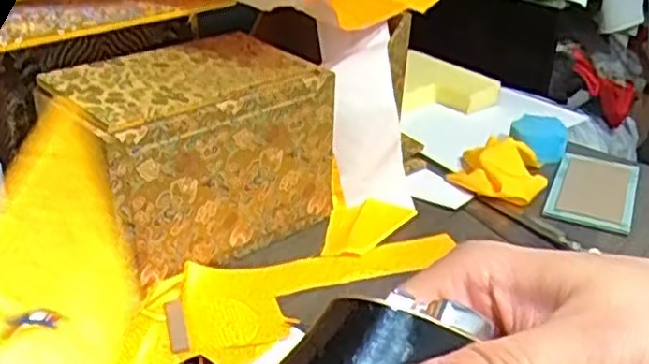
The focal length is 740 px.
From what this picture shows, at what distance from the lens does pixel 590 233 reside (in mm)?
765

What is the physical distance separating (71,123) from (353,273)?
28.0cm

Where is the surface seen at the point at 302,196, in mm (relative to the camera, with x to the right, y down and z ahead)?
(-22, 14, 739)

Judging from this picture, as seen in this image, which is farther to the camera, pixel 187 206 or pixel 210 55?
pixel 210 55

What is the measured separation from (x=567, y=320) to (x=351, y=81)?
1.956 feet

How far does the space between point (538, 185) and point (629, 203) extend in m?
0.134

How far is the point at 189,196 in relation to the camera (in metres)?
0.637

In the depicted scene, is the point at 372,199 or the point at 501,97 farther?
the point at 501,97

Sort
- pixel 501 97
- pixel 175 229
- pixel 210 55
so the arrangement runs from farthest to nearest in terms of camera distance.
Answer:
pixel 501 97 → pixel 210 55 → pixel 175 229

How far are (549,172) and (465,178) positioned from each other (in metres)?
0.114

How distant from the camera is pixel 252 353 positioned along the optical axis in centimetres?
58.8

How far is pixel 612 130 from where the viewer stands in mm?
1696

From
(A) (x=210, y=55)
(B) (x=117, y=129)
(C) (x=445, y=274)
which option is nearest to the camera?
(C) (x=445, y=274)

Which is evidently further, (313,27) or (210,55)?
(313,27)

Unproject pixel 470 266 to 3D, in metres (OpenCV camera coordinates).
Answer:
(0.046, 0.027, 0.232)

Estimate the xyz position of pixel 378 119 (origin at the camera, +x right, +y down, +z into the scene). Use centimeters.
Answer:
(5.6, -6.5, 75.9)

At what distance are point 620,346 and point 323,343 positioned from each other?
0.081 metres

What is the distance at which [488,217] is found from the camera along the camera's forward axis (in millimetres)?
792

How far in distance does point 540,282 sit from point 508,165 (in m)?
0.633

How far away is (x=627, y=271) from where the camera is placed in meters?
0.221

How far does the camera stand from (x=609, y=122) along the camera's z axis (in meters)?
1.693

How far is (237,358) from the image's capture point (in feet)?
1.897

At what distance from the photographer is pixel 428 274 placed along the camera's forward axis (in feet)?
0.781
